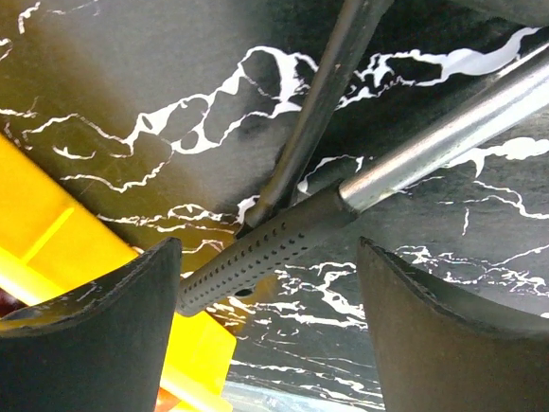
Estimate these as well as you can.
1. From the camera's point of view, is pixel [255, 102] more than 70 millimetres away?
yes
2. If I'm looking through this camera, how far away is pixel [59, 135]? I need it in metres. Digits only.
0.183
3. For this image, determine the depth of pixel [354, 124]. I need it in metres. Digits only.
0.127
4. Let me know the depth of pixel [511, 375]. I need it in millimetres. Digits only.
56
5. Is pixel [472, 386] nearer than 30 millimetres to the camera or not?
no
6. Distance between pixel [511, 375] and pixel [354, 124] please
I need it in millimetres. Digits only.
89
